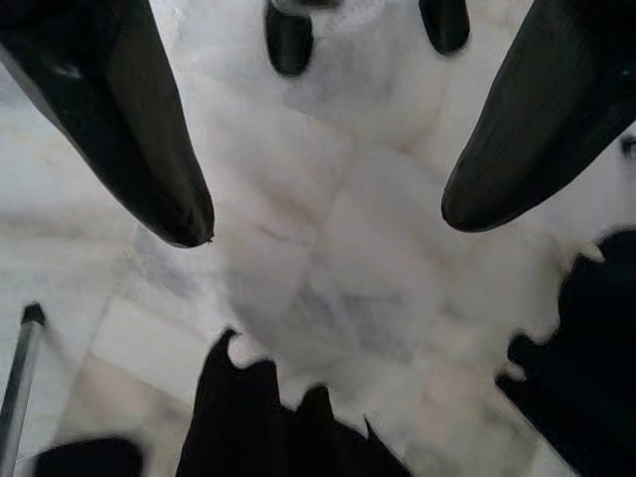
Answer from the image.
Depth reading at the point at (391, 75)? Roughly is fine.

64cm

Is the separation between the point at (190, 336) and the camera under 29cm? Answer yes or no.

no

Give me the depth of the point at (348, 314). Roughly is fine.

72cm

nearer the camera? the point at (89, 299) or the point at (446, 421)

the point at (89, 299)

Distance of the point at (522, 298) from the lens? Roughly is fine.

79cm

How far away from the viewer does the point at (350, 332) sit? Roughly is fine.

73cm

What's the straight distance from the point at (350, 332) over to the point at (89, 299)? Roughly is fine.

45cm

